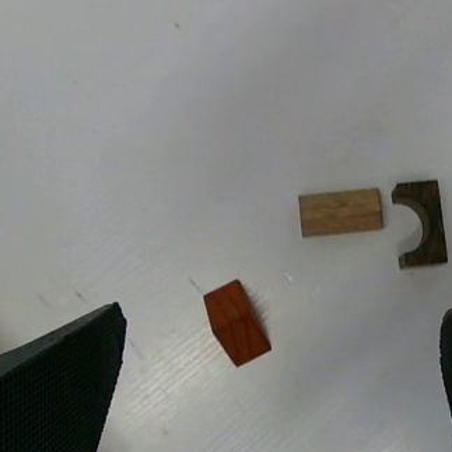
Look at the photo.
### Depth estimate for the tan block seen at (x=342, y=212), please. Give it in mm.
The depth is 401 millimetres.

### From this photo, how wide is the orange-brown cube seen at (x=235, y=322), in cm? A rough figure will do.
Around 3 centimetres across.

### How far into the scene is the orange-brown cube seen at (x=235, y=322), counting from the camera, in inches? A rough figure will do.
Maybe 15 inches.

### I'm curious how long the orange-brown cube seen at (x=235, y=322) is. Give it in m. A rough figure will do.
Around 0.06 metres, longest side.

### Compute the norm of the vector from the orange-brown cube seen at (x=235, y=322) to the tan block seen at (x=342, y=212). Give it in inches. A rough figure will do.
They're about 4 inches apart.

